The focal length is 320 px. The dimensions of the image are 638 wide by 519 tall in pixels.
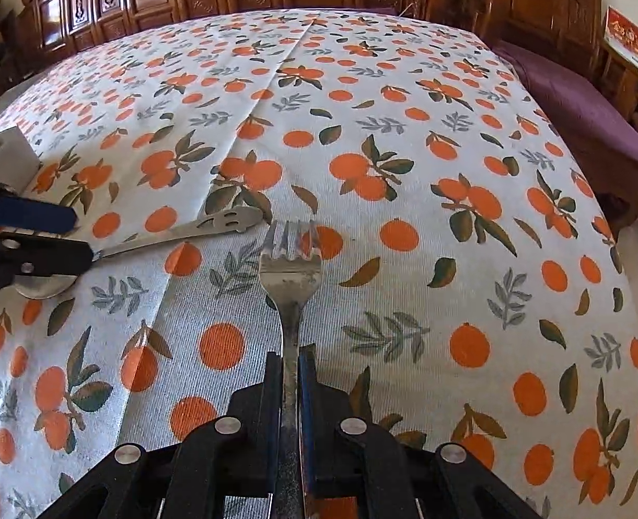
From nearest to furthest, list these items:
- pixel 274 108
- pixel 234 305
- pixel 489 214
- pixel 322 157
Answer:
pixel 234 305 → pixel 489 214 → pixel 322 157 → pixel 274 108

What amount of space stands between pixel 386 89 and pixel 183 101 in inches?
7.48

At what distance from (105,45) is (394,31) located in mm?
661

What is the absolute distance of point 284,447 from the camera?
0.274 feet

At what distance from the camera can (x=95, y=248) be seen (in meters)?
0.16

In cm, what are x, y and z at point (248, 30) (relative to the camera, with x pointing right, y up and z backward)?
(-10.0, 36.3, -40.5)

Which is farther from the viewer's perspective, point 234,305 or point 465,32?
point 465,32

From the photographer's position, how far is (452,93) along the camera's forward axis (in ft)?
0.89

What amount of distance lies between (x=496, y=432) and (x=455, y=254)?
0.09 meters

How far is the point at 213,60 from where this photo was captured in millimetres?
326

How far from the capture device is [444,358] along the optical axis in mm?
129

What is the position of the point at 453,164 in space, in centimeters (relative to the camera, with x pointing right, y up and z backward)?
(9.4, 6.7, -20.3)

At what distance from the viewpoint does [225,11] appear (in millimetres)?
958

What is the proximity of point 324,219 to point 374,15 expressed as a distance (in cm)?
54.0

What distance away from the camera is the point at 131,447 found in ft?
0.19

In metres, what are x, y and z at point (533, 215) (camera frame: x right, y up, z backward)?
(0.144, 0.032, -0.180)

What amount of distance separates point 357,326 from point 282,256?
4.4 centimetres

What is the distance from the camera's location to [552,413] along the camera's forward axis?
0.363 ft

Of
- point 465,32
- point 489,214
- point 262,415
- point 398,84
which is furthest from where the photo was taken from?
point 465,32

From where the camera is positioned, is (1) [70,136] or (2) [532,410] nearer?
(2) [532,410]

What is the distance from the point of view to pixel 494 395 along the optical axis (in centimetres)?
11.8

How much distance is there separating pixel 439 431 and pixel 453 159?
17.4 centimetres
